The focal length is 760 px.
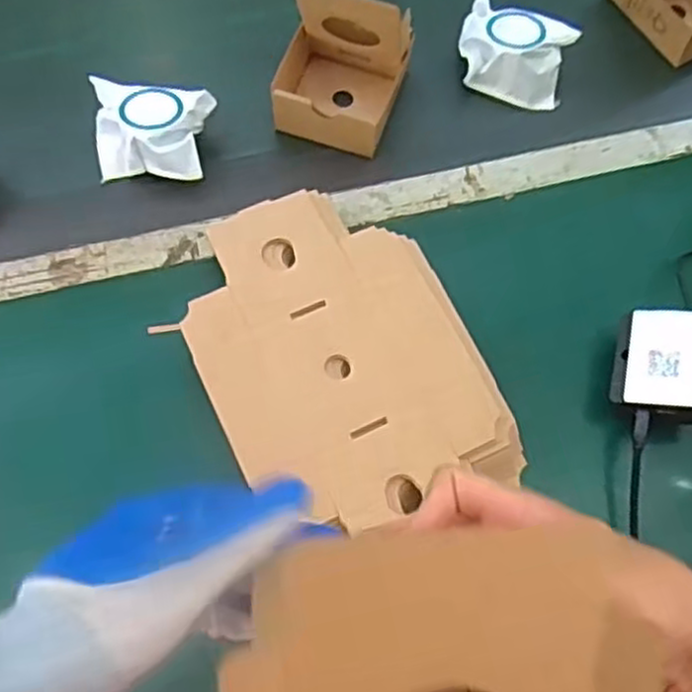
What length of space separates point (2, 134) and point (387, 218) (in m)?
0.36

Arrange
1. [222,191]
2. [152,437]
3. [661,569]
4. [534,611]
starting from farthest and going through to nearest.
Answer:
[222,191]
[152,437]
[661,569]
[534,611]

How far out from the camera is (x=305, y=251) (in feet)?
2.02

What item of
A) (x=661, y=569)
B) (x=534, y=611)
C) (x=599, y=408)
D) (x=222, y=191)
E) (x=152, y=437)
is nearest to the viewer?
(x=534, y=611)

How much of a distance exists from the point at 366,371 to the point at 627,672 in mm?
372

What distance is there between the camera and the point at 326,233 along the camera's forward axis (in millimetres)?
623

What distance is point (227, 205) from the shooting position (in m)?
0.70

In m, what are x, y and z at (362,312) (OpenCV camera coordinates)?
(0.013, -0.026, 0.593)

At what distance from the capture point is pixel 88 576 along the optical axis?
0.28 meters

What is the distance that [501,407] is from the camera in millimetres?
569

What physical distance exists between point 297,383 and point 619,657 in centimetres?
37.8

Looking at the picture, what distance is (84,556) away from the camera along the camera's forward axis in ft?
0.96

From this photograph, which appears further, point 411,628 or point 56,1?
point 56,1

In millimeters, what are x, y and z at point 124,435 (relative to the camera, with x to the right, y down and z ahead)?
(-164, 66, 560)

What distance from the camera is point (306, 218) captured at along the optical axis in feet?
2.05

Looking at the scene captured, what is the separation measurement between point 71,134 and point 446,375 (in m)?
0.42

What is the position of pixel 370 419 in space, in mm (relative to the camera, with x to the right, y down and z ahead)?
(18, 54, 560)

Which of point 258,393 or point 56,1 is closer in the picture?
point 258,393

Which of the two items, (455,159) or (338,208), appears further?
(455,159)

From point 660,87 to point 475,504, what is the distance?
0.63 meters

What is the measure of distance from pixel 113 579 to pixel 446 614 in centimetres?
12.9

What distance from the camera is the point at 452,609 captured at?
0.22m

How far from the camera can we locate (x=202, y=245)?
64.3 cm
